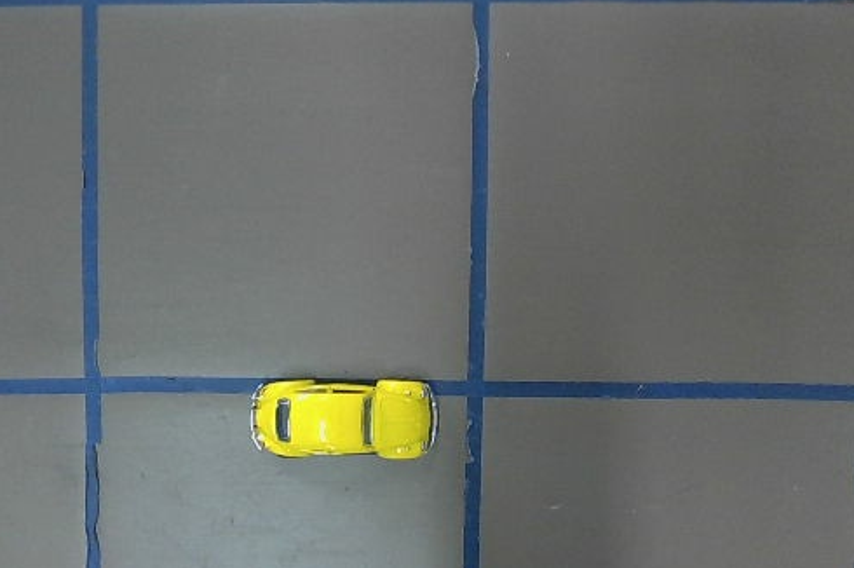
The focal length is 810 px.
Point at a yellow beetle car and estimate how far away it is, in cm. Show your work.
Pixel: (302, 419)
Edges: (251, 419), (436, 419)
Size in the image = 436 - 251 = 185 px
Actual size ≈ 11.2 cm
Distance from the camera = focal length × actual size / size in the image = 810 × 11.2 / 185 = 49.0 cm
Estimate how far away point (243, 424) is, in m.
0.511
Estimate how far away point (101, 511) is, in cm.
51.8
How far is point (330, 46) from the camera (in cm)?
49.3
